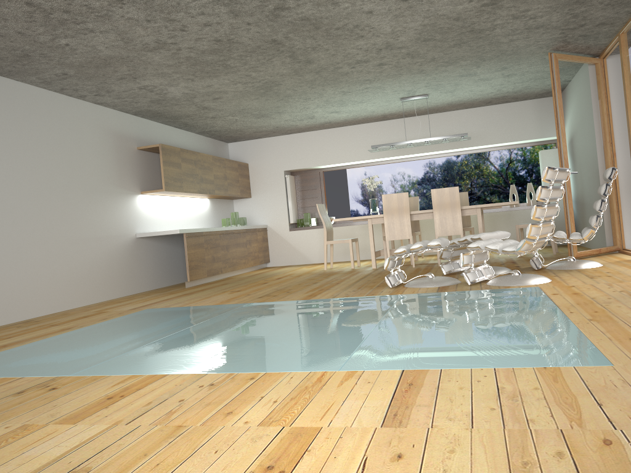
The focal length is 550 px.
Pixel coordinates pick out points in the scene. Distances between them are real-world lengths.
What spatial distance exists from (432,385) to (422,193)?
8135 millimetres

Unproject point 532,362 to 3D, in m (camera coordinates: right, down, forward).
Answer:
(0.91, 0.59, 2.28)

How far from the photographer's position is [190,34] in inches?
190

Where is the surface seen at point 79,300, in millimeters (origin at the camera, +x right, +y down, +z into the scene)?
(-2690, 922, 6234)

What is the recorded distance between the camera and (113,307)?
585cm

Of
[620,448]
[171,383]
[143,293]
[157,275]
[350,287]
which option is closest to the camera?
[620,448]

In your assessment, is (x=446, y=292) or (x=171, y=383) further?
(x=446, y=292)

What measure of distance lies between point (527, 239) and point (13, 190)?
4899 mm

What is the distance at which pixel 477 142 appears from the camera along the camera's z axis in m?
9.33

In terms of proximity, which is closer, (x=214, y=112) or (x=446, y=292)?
(x=446, y=292)

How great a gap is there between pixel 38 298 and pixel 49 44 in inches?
101

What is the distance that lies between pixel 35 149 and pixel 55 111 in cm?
58

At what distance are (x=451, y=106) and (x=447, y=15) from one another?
4216 millimetres

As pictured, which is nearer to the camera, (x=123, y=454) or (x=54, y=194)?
(x=123, y=454)

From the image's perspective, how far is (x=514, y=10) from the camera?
16.3 ft

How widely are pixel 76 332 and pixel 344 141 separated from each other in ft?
21.6

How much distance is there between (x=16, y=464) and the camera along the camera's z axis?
1689 millimetres

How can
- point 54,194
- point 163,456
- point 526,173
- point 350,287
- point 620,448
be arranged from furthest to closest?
point 526,173 → point 54,194 → point 350,287 → point 163,456 → point 620,448

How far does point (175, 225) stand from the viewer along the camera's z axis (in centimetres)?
841

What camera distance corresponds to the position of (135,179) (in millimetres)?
7514

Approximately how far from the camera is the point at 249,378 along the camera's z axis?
2.44 meters

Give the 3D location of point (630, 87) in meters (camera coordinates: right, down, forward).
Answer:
(3.32, -1.40, 5.76)

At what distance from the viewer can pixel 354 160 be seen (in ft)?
32.5
